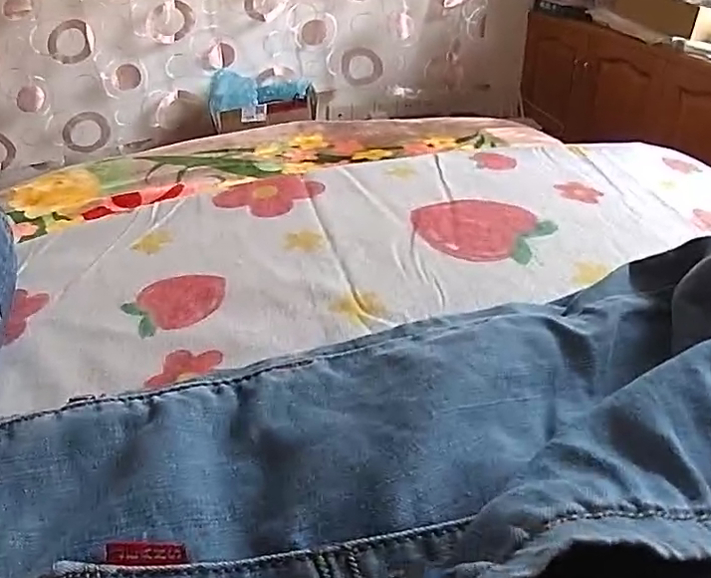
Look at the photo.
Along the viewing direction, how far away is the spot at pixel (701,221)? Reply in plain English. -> It's roughly 366 mm from the lens.
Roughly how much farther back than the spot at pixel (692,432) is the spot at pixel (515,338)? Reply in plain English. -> The spot at pixel (515,338) is 66 mm farther back.
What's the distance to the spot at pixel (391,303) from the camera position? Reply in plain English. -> About 280 mm from the camera.
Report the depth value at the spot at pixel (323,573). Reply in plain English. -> Looks like 135 mm.
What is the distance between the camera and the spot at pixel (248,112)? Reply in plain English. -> Maybe 1777 mm.
